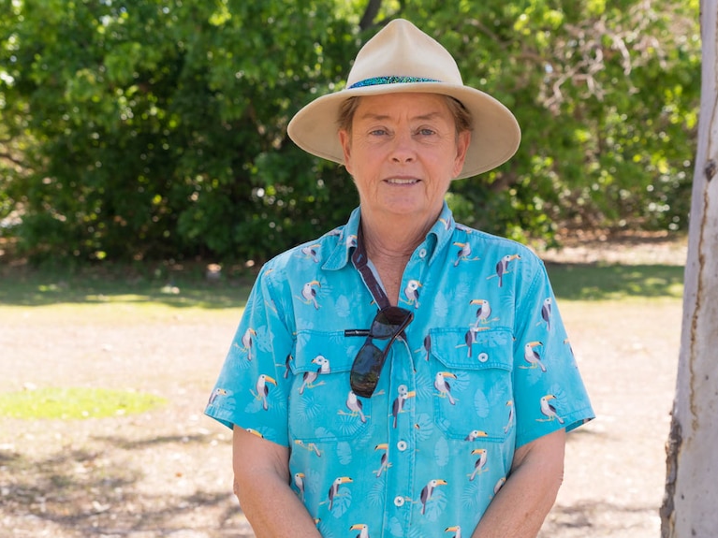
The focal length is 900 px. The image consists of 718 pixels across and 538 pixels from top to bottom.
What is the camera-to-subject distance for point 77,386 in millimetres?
7349

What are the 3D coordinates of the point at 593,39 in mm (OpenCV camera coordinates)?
(3733, -3644, 14262)

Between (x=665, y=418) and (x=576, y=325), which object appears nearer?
(x=665, y=418)

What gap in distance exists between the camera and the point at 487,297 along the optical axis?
7.19ft

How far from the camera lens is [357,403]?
2116 millimetres

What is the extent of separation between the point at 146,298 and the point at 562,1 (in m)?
7.93

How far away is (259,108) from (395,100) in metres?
13.1

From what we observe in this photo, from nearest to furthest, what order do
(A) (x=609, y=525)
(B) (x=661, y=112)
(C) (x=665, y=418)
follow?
1. (A) (x=609, y=525)
2. (C) (x=665, y=418)
3. (B) (x=661, y=112)

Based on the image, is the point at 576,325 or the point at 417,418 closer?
the point at 417,418

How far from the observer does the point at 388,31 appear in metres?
2.39

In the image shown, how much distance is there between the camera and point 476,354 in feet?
7.00

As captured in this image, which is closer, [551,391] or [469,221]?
[551,391]

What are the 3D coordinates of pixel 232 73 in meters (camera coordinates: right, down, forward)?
(-1.81, -2.80, 12.93)

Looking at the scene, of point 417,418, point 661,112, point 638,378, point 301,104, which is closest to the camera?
point 417,418

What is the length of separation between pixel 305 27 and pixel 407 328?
11.4m

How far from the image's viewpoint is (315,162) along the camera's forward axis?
14.5 m

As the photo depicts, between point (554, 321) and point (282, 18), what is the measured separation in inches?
448

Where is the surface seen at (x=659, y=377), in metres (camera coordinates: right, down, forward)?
(2.72, 0.98, 8.13)

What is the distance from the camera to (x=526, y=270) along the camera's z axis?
2.23 m

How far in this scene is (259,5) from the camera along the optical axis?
12646 mm

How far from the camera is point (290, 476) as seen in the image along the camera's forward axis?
7.24 feet

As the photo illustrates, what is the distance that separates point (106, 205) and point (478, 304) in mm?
15644

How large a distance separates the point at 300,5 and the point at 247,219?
414cm
